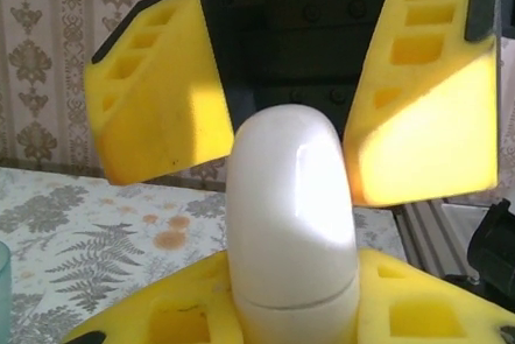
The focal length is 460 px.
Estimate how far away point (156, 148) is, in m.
0.12
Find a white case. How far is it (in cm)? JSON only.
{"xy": [291, 226], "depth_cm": 6.5}
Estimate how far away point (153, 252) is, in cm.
54.8
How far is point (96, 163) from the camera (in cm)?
76.3
